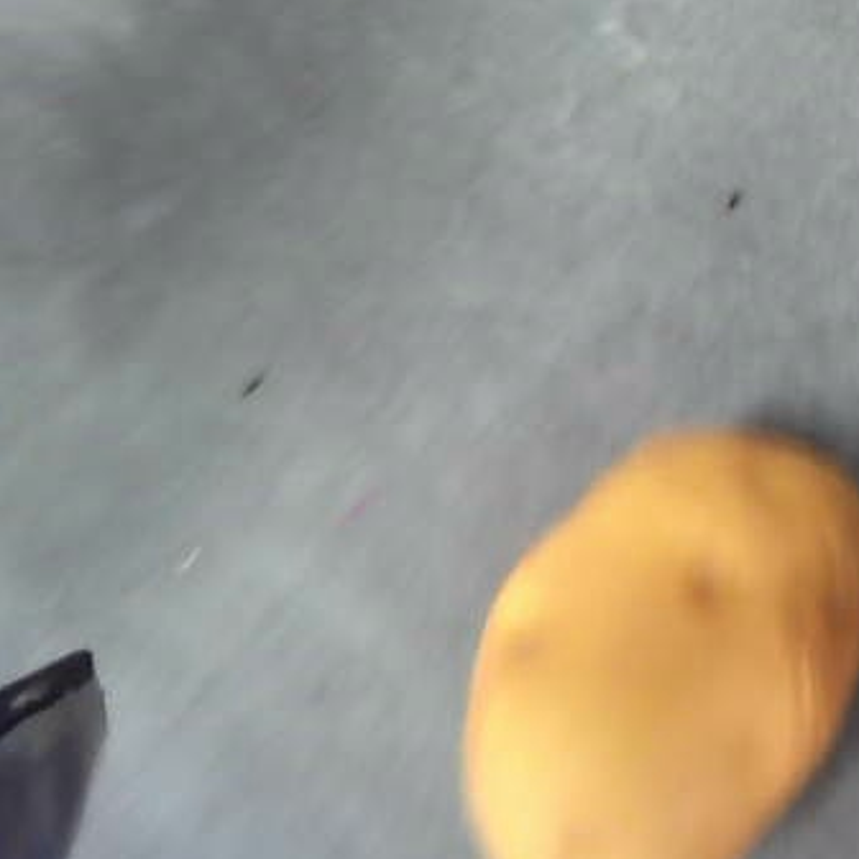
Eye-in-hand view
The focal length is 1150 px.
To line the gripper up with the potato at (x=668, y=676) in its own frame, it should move 2.6 centimetres to the right and 2.8 centimetres down.
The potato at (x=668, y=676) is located 6.0 centimetres from the end effector's fingertips.
